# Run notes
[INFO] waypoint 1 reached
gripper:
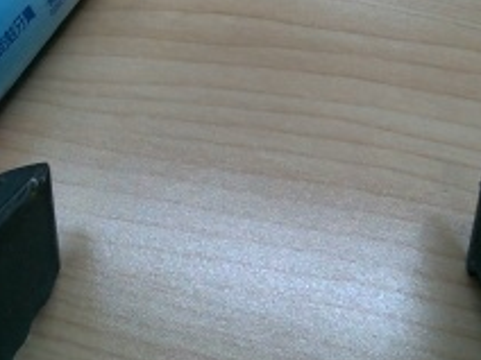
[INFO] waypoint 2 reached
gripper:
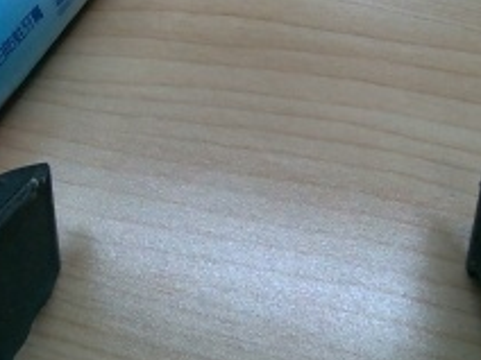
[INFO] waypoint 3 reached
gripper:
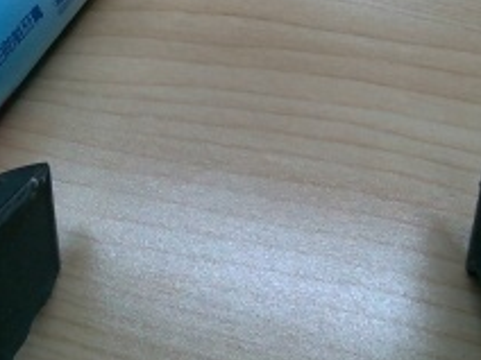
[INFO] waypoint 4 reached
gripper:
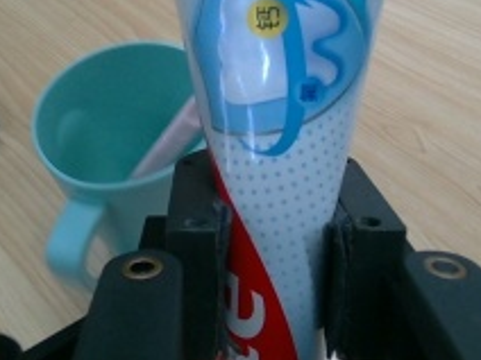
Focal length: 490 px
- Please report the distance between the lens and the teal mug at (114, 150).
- Somewhere near 10.6 in.
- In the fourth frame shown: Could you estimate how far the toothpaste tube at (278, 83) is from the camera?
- 2.8 in from the camera.
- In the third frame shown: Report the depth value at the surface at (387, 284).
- About 4.2 in from the camera.
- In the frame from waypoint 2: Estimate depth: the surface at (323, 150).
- Approximately 4.7 in.
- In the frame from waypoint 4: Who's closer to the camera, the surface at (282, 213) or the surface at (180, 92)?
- It's the surface at (282, 213).
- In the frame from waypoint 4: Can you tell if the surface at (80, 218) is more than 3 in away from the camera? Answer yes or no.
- Yes
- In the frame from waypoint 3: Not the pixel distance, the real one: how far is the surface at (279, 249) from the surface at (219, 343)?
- Straight line: 0.9 in.
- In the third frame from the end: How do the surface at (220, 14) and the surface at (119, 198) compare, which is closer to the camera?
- The surface at (119, 198) is the nearer one.
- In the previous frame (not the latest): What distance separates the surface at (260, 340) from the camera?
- It's roughly 3.9 in from the lens.
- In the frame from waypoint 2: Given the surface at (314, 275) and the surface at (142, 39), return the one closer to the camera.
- The surface at (314, 275) is nearer.
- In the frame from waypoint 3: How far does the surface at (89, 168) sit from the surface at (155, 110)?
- Looks like 0.9 in.
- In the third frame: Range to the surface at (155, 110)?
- I'd say 4.8 in.
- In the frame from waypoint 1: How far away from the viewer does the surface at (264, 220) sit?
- The surface at (264, 220) sits about 4.4 in away.
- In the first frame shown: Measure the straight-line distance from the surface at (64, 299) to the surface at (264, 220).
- Straight line: 1.8 in.
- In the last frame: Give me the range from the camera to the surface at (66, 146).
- The surface at (66, 146) sits about 9.5 in away.
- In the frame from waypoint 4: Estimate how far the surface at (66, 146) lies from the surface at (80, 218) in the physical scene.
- Best guess: 2.3 in.
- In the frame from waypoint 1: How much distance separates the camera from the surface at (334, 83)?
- 5.0 in or so.
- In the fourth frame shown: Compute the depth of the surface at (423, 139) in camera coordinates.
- Maybe 12.7 in.
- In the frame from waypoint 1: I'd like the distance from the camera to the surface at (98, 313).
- Its depth is about 4.0 in.
